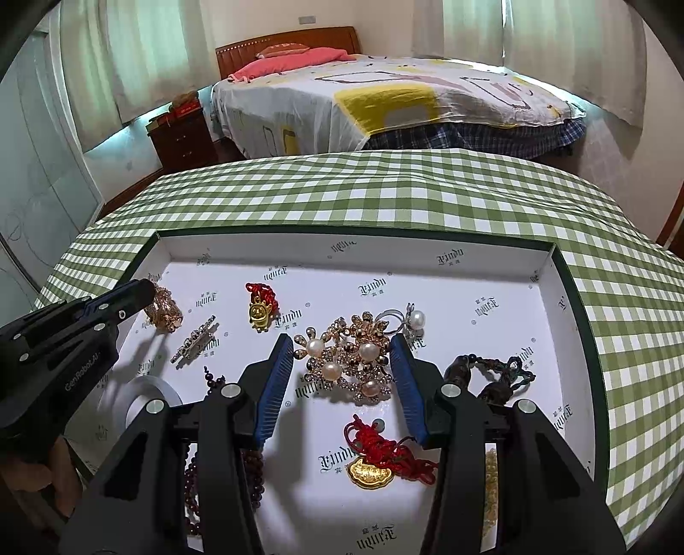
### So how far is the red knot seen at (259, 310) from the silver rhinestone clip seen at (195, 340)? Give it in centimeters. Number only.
5.0

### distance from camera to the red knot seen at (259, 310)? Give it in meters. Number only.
0.161

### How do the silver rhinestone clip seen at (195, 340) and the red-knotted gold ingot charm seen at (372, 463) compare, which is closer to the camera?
red-knotted gold ingot charm

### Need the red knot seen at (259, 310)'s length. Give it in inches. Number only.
1.2

